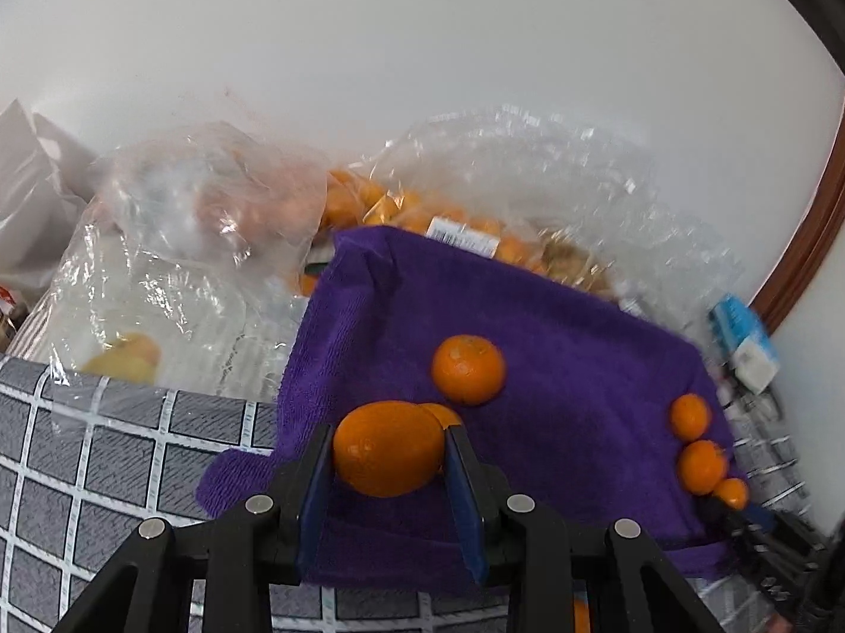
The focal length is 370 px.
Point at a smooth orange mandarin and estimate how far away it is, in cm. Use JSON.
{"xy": [468, 368], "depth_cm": 18.8}
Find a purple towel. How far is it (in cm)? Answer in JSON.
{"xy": [577, 432], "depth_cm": 20.8}
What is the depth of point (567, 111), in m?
0.280
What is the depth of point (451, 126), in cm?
25.7
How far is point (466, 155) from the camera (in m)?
0.277
